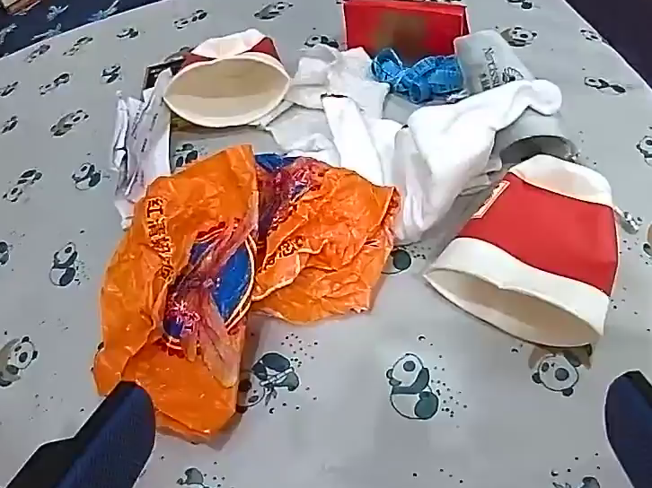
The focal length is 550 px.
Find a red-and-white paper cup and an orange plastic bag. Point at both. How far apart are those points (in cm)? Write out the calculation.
Red-and-white paper cup: pixel (531, 265), depth: about 24.5 cm
Orange plastic bag: pixel (176, 293), depth: about 26.7 cm
Gap in the image plane: about 17.3 cm
Depth gap = 26.7 - 24.5 = 2.2 cm
Total distance = sqrt(gap in the image plane^2 + depth gap^2) = sqrt(17.3^2 + 2.2^2) = 17.4 cm
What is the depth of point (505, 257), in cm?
24.6
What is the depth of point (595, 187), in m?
0.259
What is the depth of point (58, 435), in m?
0.233
